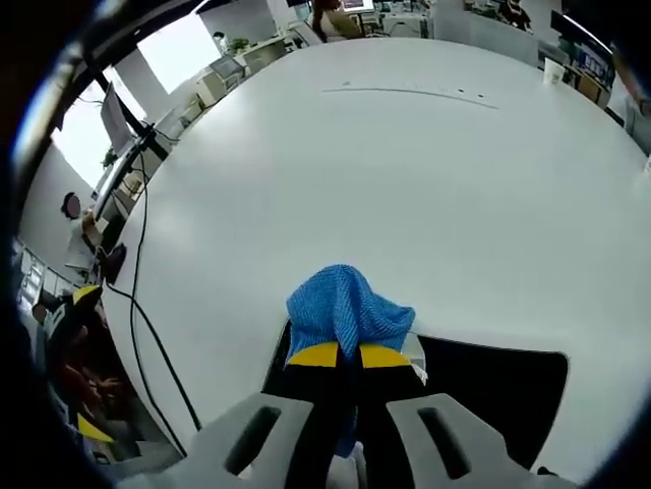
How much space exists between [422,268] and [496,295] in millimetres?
64

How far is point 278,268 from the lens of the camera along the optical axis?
174mm

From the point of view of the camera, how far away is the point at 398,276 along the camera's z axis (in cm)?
14.9

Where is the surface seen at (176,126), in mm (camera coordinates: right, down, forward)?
(-3293, -2487, 2929)

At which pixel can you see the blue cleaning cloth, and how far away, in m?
(346, 306), 0.109 m

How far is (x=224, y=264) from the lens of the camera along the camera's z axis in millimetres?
190

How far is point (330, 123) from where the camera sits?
25.1 cm

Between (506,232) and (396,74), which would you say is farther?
(396,74)

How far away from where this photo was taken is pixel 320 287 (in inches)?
4.67

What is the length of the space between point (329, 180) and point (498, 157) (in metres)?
0.195

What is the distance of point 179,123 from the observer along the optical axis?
9.749ft

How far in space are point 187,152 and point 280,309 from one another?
1.400 feet

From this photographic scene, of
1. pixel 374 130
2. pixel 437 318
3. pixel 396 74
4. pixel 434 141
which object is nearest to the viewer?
pixel 437 318

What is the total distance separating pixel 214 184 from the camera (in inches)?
9.99

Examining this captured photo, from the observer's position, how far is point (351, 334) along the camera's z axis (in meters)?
0.104

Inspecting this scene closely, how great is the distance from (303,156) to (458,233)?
18.3cm

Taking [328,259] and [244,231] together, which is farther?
[244,231]

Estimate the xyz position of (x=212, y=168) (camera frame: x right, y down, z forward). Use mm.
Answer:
(-195, -124, 277)
